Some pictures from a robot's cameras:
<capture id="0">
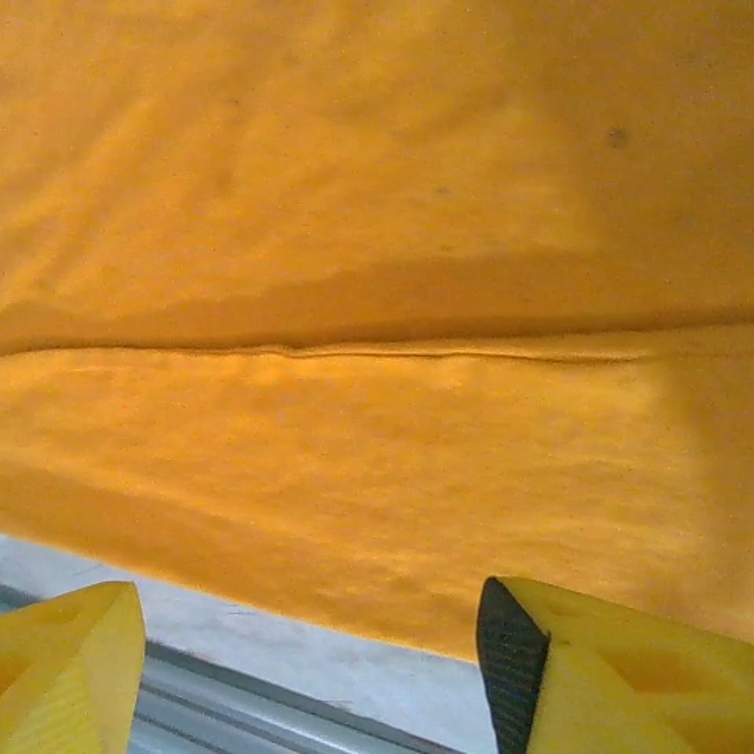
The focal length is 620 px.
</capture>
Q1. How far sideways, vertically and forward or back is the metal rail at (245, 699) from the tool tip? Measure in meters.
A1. 0.029 metres to the left; 0.201 metres down; 0.132 metres forward

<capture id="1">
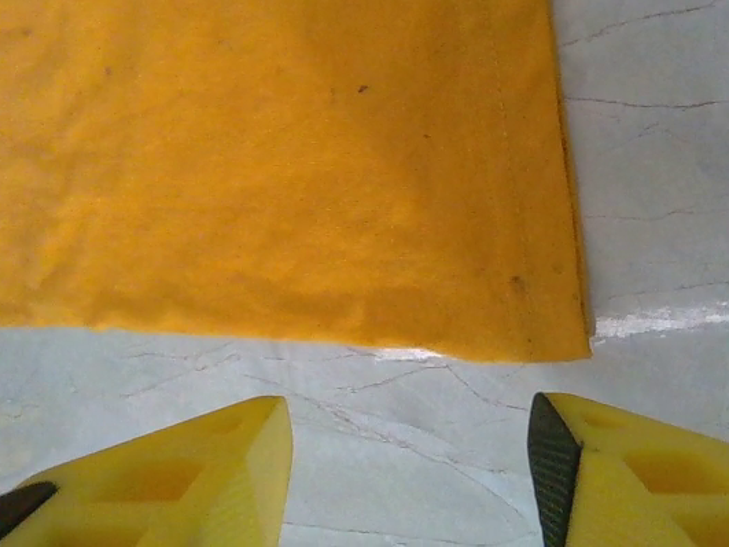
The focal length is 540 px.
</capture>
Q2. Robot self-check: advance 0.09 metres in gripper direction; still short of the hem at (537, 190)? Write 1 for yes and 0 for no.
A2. 0

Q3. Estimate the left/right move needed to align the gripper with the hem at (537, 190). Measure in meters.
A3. 0.033 metres to the right

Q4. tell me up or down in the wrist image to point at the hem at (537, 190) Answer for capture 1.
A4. up

